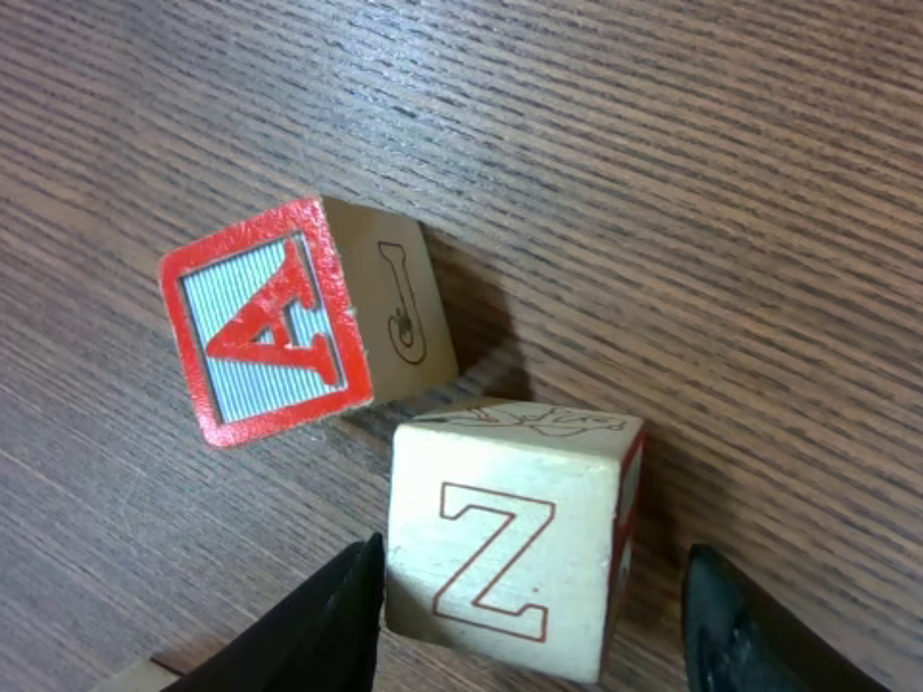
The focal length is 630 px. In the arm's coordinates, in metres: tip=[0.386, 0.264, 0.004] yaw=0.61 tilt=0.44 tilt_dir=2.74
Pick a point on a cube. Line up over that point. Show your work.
Cube: at (279, 329)
Going straight down, the gripper lands at: (531, 573)
Error right in the image ≈ -0.032 m
Error up in the image ≈ 0.037 m
Image right, in the arm's axes = (cos(yaw), sin(yaw)) = (cos(0.61), sin(0.61)) = (0.820, 0.573)
Image up, in the arm's axes = (-sin(yaw), cos(yaw)) = (-0.573, 0.820)
Move = error right × image right + error up × image up = -0.032 × (0.820, 0.573) + 0.037 × (-0.573, 0.820) = (-0.047, 0.012) m
New position = tip + move = (0.386, 0.264) + (-0.047, 0.012) = (0.339, 0.276) m
Length of the move = √((-0.047)² + 0.012²) = 0.049 m
Lined up to begin with (within 0.02 m)? 0.049 ≥ 0.02, so no
